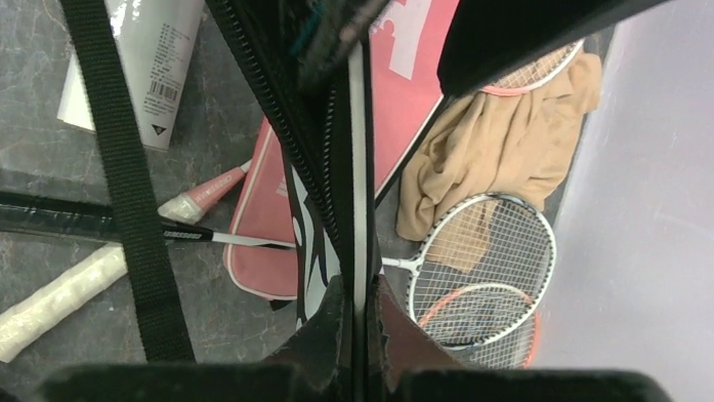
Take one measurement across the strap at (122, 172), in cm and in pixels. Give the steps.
Actual size: about 1.8 cm
Opposite edges: (106, 177), (146, 167)
Apparent size = sqrt((146 - 106)^2 + (177 - 167)^2) = 41 px
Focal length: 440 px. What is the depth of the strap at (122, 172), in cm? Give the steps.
Depth = focal length * actual size / apparent size = 440 * 1.8 / 41 = 19.3 cm
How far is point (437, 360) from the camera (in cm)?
7.9
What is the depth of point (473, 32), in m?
0.131
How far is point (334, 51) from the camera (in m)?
0.096
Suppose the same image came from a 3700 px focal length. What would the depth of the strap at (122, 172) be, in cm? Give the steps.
Depth = focal length * actual size / apparent size = 3700 * 1.8 / 41 = 162.4 cm
